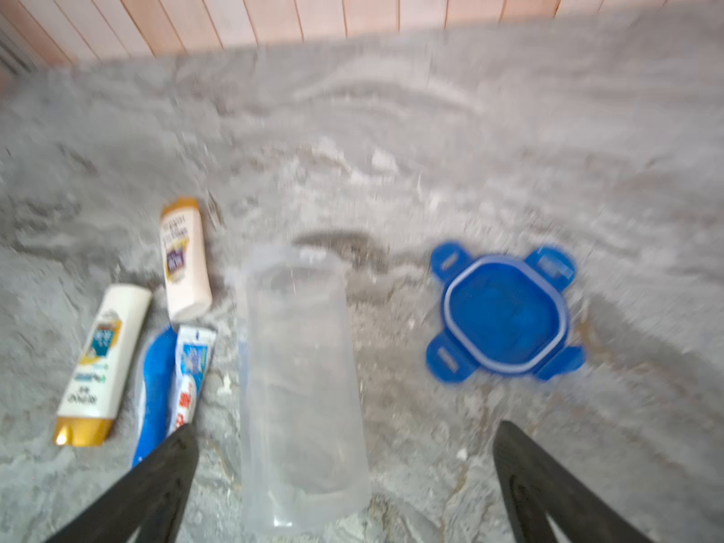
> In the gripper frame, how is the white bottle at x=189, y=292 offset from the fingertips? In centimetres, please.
14.2 left, 5.0 down, 16.7 forward
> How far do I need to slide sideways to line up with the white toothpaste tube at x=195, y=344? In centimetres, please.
13.3 left
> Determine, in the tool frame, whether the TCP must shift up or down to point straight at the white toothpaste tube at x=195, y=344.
down
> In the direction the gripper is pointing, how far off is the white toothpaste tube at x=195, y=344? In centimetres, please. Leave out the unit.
14.2
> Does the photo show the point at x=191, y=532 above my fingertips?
no
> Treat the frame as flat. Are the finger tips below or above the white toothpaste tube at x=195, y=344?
below
